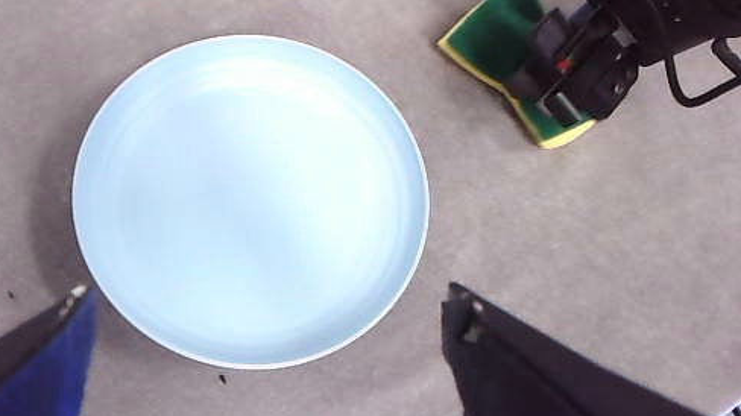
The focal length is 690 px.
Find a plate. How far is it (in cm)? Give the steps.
Location: (249, 182)
Edges: (73, 201), (427, 201)
Size in the image = 427 − 73 = 354 px
Physical size ≈ 20.0 cm
Depth = focal length × physical size ÷ size in the image = 690 × 20.0 ÷ 354 = 39.0 cm
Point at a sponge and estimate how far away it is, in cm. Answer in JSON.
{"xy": [486, 43], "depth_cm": 44.2}
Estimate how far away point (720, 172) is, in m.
0.445
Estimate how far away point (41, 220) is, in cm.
39.9
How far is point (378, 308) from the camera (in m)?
0.373
